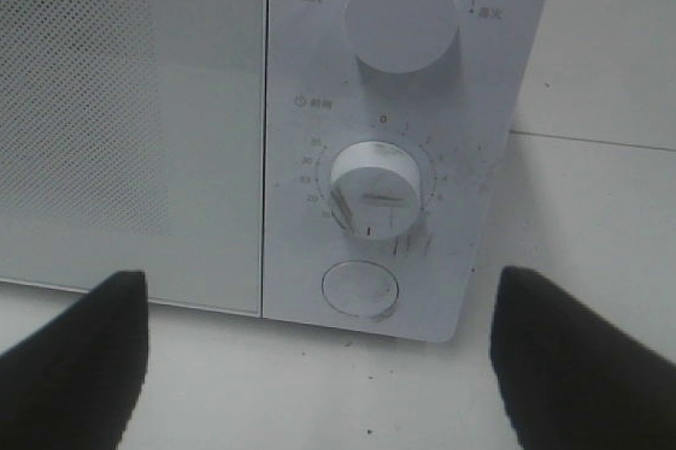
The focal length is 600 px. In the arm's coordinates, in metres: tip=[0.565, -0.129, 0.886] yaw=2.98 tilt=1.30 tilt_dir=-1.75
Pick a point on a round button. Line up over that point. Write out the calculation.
Round button: pixel (360, 288)
Spot straight below the gripper: below the picture
Gap right in the picture ≈ 0.033 m
Gap up in the picture ≈ 0.112 m
Picture right, in the arm's axes = (cos(yaw), sin(yaw)) = (cos(2.98), sin(2.98)) = (-0.987, 0.161)
Picture up, in the arm's axes = (-sin(yaw), cos(yaw)) = (-0.161, -0.987)
Move = gap right * picture right + gap up * picture up = 0.033 * (-0.987, 0.161) + 0.112 * (-0.161, -0.987) = (-0.051, -0.105) m
New position = tip + move = (0.565, -0.129) + (-0.051, -0.105) = (0.514, -0.234) m
Distance to move = sqrt((-0.051)^2 + (-0.105)^2) = 0.117 m
Lined up already (within 0.02 m)? 0.117 >= 0.02, so no
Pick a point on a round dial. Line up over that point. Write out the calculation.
Round dial: pixel (400, 16)
Spot straight below the gripper: below the picture
Gap right in the picture ≈ 0.026 m
Gap up in the picture ≈ 0.104 m
Picture right, in the arm's axes = (cos(yaw), sin(yaw)) = (cos(2.98), sin(2.98)) = (-0.987, 0.161)
Picture up, in the arm's axes = (-sin(yaw), cos(yaw)) = (-0.161, -0.987)
Move = gap right * picture right + gap up * picture up = 0.026 * (-0.987, 0.161) + 0.104 * (-0.161, -0.987) = (-0.042, -0.098) m
New position = tip + move = (0.565, -0.129) + (-0.042, -0.098) = (0.523, -0.227) m
Distance to move = sqrt((-0.042)^2 + (-0.098)^2) = 0.107 m
Lined up already (within 0.02 m)? 0.107 >= 0.02, so no
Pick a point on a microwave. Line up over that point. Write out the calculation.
Microwave: pixel (242, 95)
Spot straight below the gripper: below the picture
Gap right in the picture ≈ -0.026 m
Gap up in the picture ≈ 0.127 m
Picture right, in the arm's axes = (cos(yaw), sin(yaw)) = (cos(2.98), sin(2.98)) = (-0.987, 0.161)
Picture up, in the arm's axes = (-sin(yaw), cos(yaw)) = (-0.161, -0.987)
Move = gap right * picture right + gap up * picture up = -0.026 * (-0.987, 0.161) + 0.127 * (-0.161, -0.987) = (0.005, -0.130) m
New position = tip + move = (0.565, -0.129) + (0.005, -0.130) = (0.570, -0.259) m
Distance to move = sqrt(0.005^2 + (-0.130)^2) = 0.130 m
Lined up already (within 0.02 m)? 0.130 >= 0.02, so no
